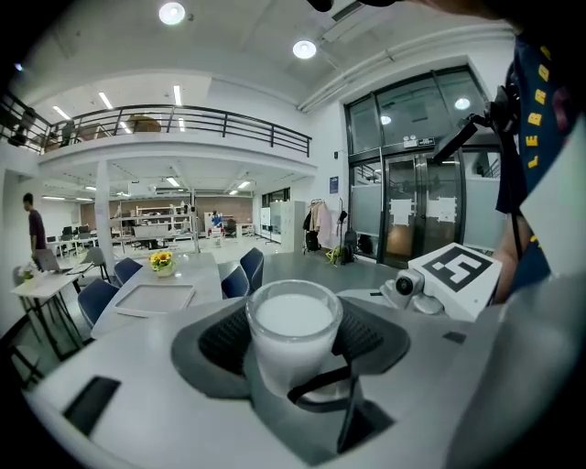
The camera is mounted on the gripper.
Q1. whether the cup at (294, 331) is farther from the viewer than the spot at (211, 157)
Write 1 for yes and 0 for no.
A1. 0

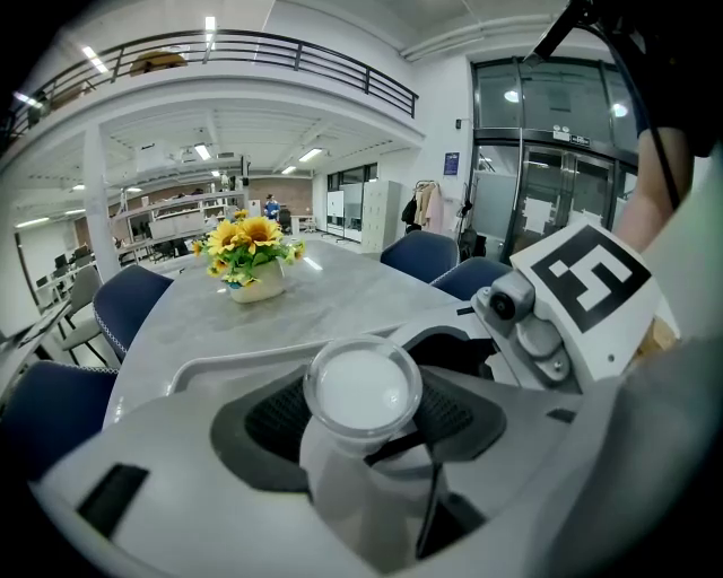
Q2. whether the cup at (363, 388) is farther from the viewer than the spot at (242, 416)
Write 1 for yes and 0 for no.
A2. 1

